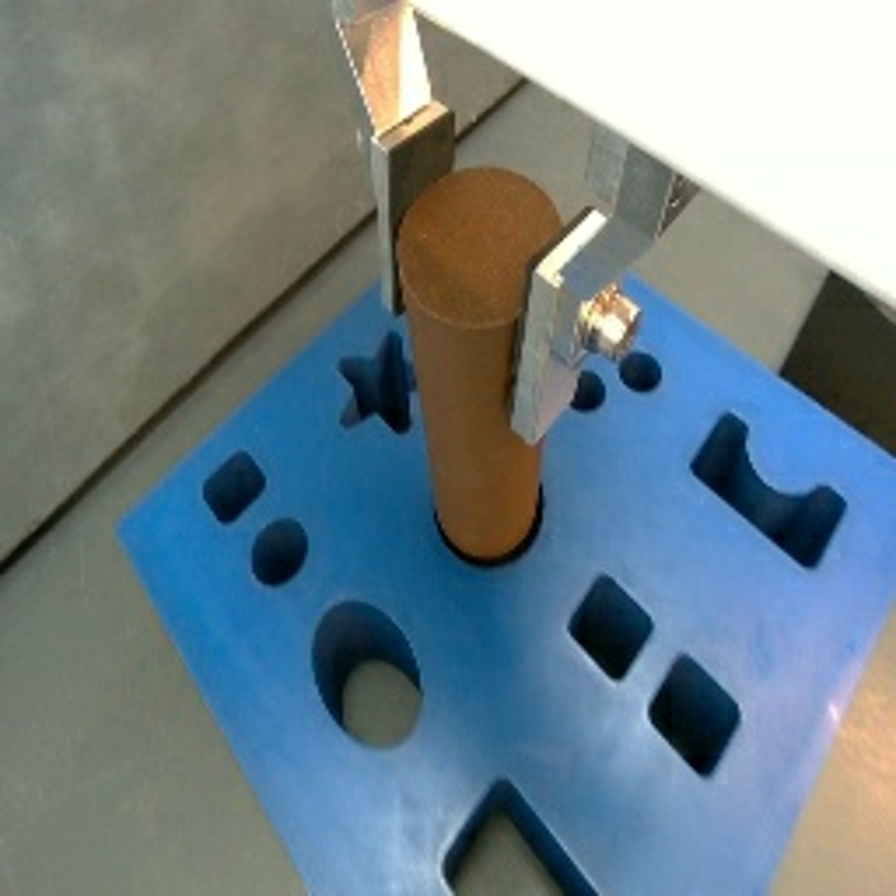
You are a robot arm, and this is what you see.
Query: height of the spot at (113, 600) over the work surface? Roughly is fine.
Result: 0 mm
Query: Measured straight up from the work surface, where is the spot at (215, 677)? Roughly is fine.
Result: 50 mm
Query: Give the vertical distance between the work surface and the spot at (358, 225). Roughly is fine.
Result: 0 mm
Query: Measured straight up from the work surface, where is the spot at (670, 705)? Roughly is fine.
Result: 20 mm
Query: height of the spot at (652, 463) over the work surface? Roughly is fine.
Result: 50 mm
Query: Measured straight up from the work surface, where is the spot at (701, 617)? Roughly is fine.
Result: 51 mm
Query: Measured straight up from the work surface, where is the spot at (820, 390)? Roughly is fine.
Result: 19 mm
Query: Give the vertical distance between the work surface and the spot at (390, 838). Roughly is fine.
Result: 50 mm
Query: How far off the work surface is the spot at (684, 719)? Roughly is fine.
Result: 20 mm
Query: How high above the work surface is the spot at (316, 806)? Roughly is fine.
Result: 50 mm
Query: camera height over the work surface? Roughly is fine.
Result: 236 mm
